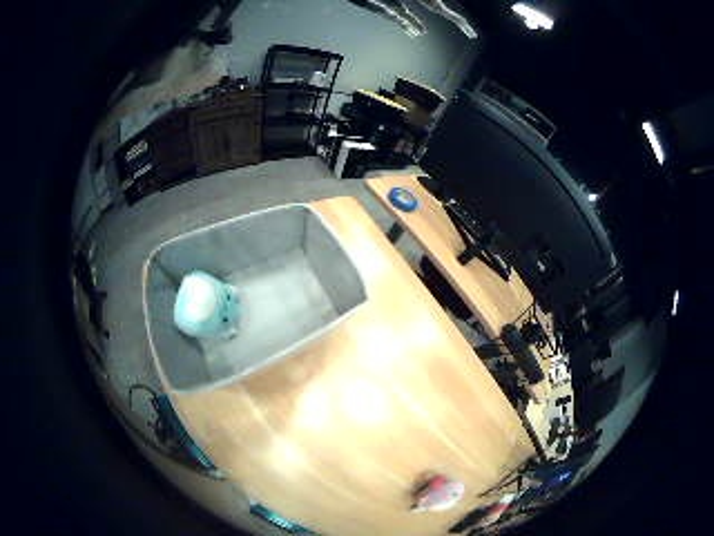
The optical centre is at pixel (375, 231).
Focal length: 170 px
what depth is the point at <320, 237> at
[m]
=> 0.336 m
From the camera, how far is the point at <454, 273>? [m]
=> 0.519 m
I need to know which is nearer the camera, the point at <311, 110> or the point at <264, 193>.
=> the point at <264, 193>
